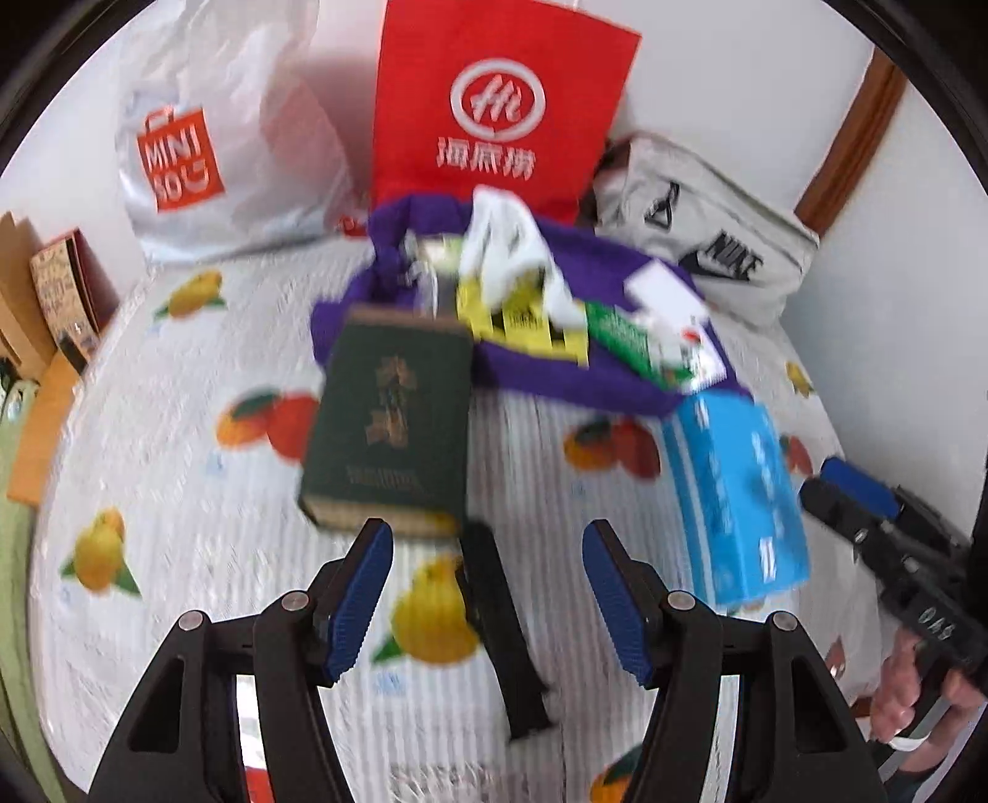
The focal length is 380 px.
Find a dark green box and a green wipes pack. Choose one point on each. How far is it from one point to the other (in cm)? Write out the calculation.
Dark green box: at (389, 427), depth ≈ 17.4 cm
Green wipes pack: at (630, 346), depth ≈ 29.3 cm
Gap in the image plane ≈ 17.7 cm
Depth gap = 29.3 − 17.4 = 11.9 cm
Total distance = √(gap in the image plane² + depth gap²) = √(17.7² + 11.9²) = 21.3 cm
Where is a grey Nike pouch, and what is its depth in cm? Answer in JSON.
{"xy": [704, 241], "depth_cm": 35.3}
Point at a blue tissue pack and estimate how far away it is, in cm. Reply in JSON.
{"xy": [735, 488], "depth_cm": 21.0}
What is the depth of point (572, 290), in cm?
35.4
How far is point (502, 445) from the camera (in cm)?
25.5
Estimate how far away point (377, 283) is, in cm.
26.6
